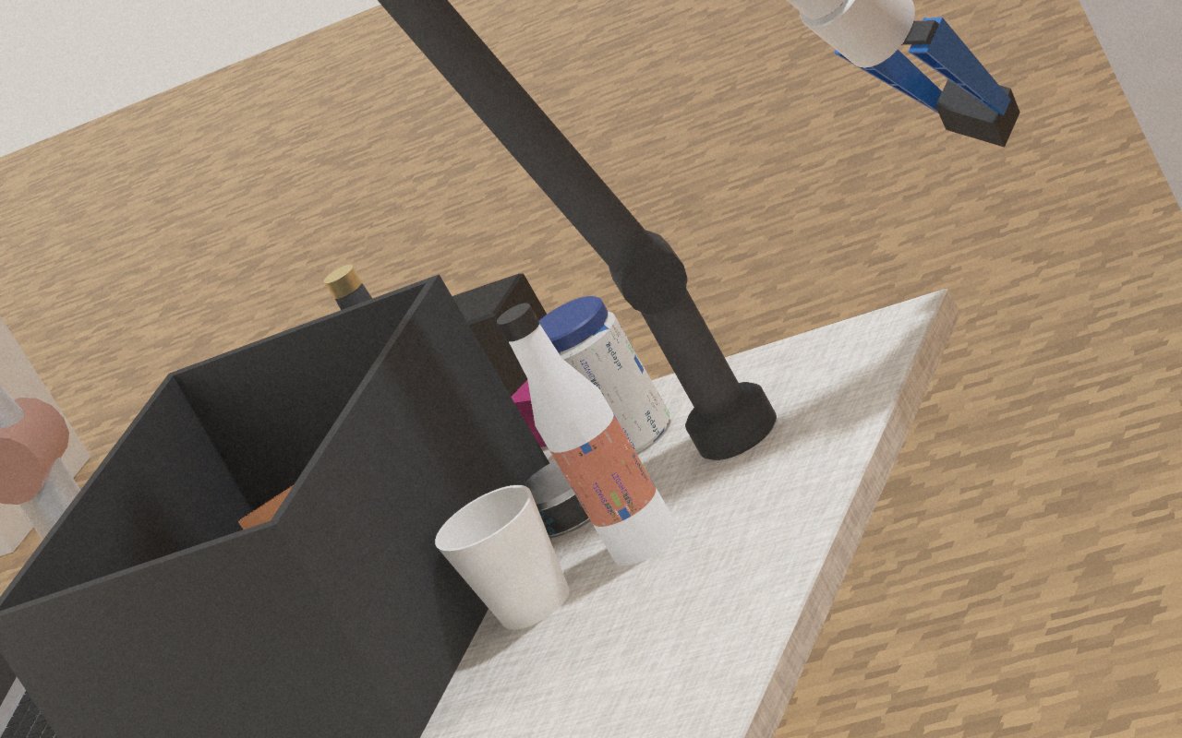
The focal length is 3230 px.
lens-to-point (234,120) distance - 7.65 m
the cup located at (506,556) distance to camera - 2.60 m
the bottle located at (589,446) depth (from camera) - 2.60 m
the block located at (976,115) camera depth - 2.68 m
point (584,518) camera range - 2.75 m
